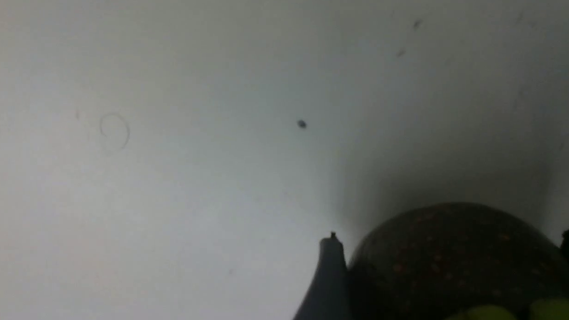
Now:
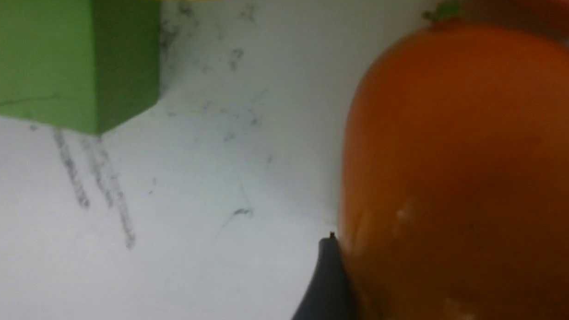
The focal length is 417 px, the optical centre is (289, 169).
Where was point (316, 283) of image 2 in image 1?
on the gripper
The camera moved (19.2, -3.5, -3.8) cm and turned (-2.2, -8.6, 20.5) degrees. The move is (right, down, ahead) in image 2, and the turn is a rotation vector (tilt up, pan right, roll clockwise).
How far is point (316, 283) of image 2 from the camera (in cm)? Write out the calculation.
Match in image 1: it moves with the camera, so can't triangulate
Depth: about 9.1 cm
